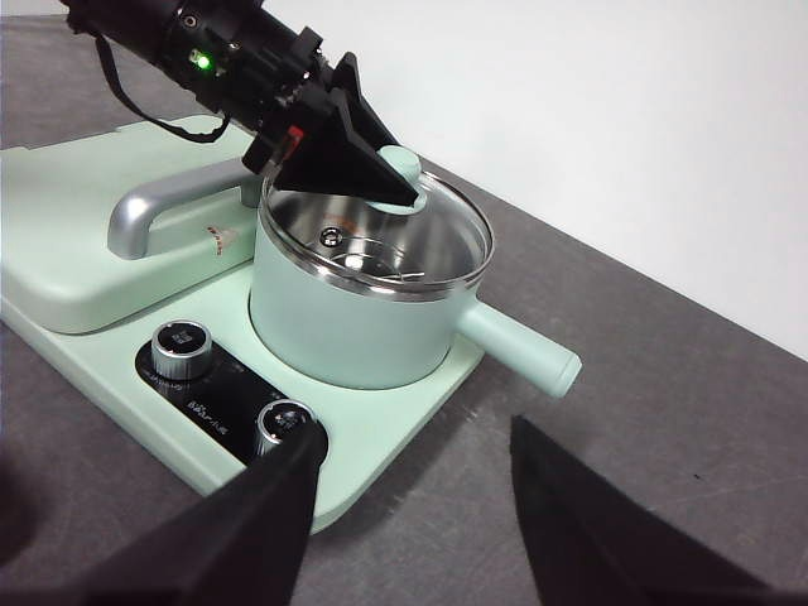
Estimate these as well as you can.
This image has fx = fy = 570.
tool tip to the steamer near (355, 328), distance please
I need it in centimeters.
21.9
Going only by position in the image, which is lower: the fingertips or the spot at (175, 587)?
the spot at (175, 587)
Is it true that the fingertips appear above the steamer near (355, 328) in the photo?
no
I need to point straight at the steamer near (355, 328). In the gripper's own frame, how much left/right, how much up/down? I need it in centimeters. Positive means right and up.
[-3.6, -6.6]
